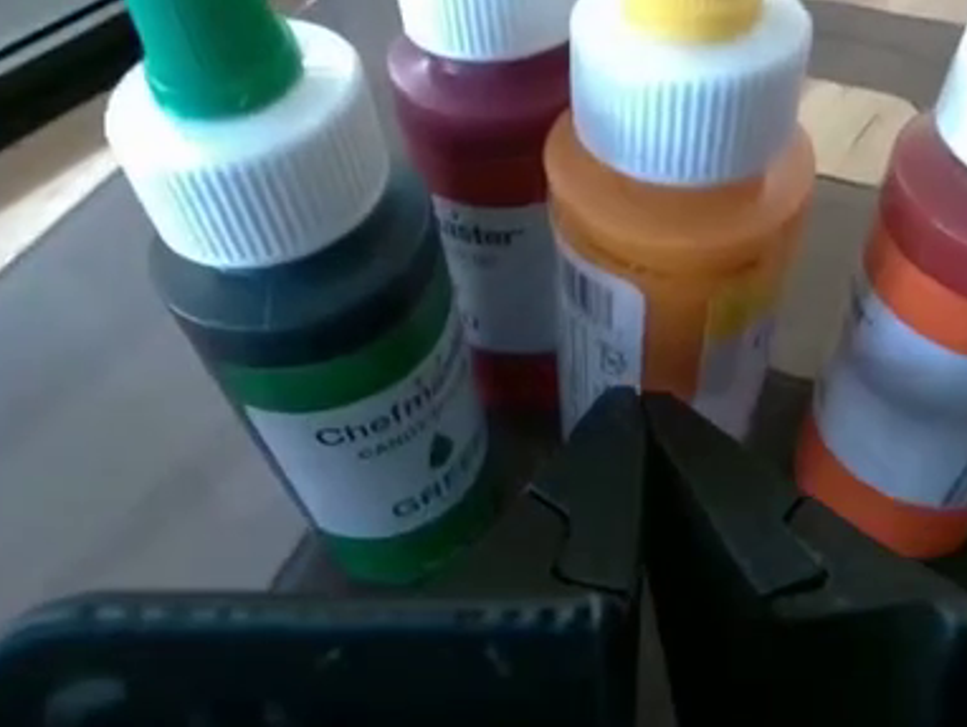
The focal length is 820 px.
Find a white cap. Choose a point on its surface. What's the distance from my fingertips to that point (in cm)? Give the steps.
Where the fingertips would meet: pixel (650, 433), depth ~ 11.0 cm
White cap: pixel (256, 183), depth ~ 8.1 cm
Ahead = object depth - fingertip depth = 8.1 - 11.0 = -2.9 cm
Right of the fingertips ~ -4.2 cm
Down from the fingertips ~ -3.0 cm
Straight-line distance = sqrt(ahead**2 + right**2 + down**2) = sqrt((-2.9)**2 + (-4.2)**2 + (-3.0)**2) = 5.9 cm
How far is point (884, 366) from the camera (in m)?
0.113
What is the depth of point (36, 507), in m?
0.162
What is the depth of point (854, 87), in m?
0.247
